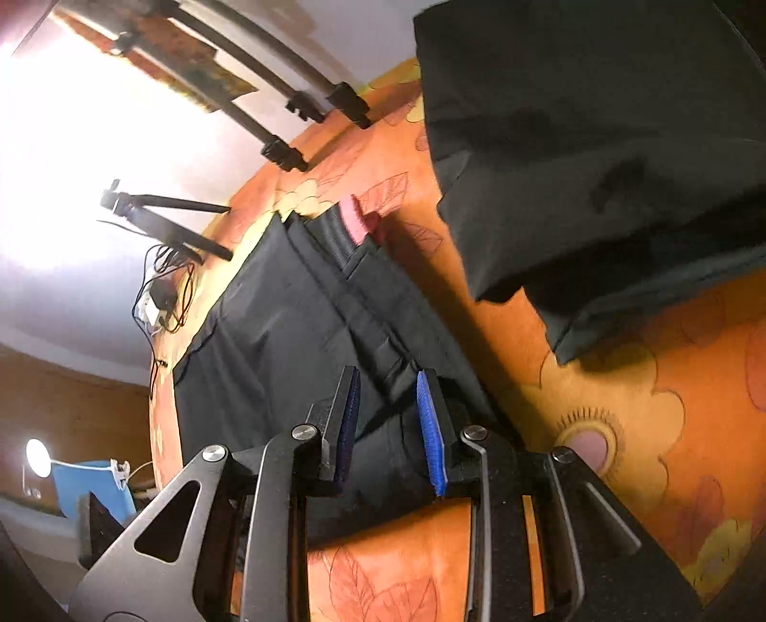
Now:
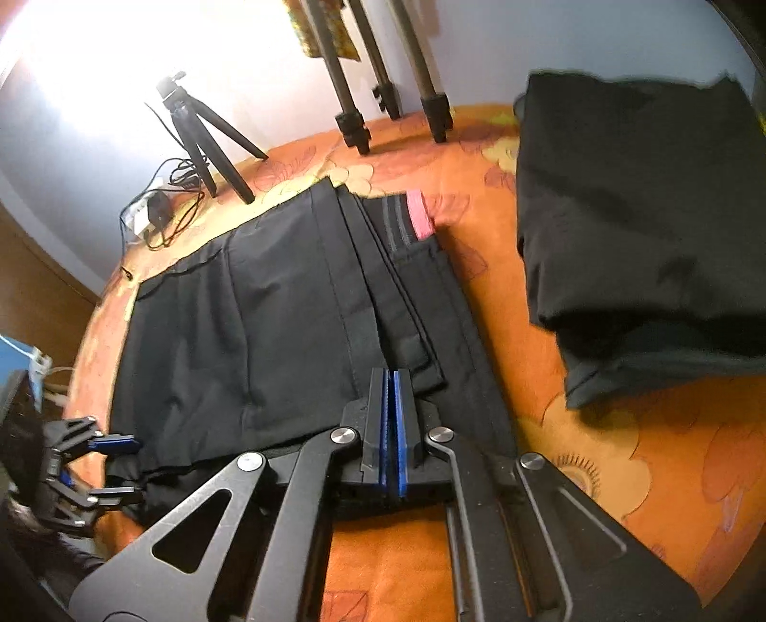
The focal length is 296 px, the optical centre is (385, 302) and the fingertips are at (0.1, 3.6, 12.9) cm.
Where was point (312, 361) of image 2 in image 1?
[315, 391]
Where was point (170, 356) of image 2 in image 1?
[216, 422]
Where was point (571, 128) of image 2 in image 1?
[474, 56]
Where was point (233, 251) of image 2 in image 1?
[227, 316]
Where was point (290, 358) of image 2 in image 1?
[298, 393]
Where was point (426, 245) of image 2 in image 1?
[365, 248]
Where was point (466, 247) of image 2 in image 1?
[416, 227]
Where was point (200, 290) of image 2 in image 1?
[216, 358]
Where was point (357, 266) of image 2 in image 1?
[321, 292]
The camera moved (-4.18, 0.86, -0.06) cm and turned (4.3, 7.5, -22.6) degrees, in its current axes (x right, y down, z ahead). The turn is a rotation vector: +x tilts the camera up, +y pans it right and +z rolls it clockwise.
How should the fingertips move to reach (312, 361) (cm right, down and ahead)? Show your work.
Match in image 1: (315, 391)
Lens distortion: small
Corrected for the turn = (315, 391) rotated by (-4.3, -7.5, 22.6) degrees = (235, 376)
Disparity in x = 235 - 312 = -77 px
Pixels from centre = 235 - 385 = -150 px
Depth = (focal length × move right - pixels from centre × move ahead) / disparity = (296 × (-4.18) - (-150) × (-0.06)) / (-77) = (-1237.28 - 9) / (-77) = -1246.28 / (-77) = 16.2 cm
Right of the camera ≈ -4.2 cm
Down from the camera ≈ 3.4 cm
From the fingertips = (right, down, depth) - fingertips = (-4.2, 3.4, 16.2) - (0.1, 3.6, 12.9) = (-4.3, -0.2, 3.3) cm
Between the fingers? no
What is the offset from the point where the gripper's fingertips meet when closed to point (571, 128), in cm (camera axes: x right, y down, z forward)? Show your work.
Match in image 1: (474, 56)
Lens distortion: too large to triangulate
Estimated depth ≈ 13.5 cm
Right of the camera ≈ 11.8 cm
Down from the camera ≈ -11.0 cm
From the fingertips = (right, down, depth) - fingertips = (11.8, -11.0, 13.5) - (0.1, 3.6, 12.9) = (11.7, -14.6, 0.6) cm
Between the fingers? no
